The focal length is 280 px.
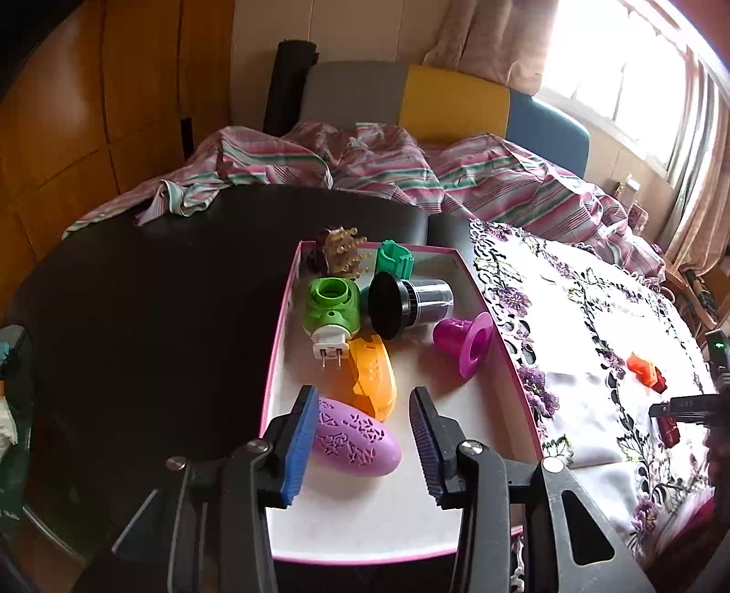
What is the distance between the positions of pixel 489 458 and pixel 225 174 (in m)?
0.646

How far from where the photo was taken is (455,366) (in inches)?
9.38

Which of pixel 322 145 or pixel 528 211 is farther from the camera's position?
pixel 322 145

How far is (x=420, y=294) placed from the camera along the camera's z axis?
0.764ft

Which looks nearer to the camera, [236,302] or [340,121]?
[236,302]

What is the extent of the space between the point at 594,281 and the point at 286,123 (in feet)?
3.745

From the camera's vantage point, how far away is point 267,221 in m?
0.404

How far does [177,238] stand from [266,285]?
0.715 feet

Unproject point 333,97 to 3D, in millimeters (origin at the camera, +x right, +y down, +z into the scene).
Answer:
(-106, -804, 778)

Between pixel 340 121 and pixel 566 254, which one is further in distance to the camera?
pixel 340 121

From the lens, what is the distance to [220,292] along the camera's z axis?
29.0 centimetres

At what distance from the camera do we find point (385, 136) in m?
0.712

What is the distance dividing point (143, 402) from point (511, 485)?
0.272m

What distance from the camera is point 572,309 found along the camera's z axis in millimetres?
333

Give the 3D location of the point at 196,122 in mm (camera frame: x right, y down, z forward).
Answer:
(-720, -855, 833)

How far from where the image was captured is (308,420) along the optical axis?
0.313ft

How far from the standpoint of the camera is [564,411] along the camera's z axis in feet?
0.696

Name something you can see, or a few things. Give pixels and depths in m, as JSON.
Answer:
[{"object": "lilac oval case", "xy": [360, 440], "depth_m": 0.159}, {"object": "dark table", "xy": [159, 319], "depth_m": 0.253}]
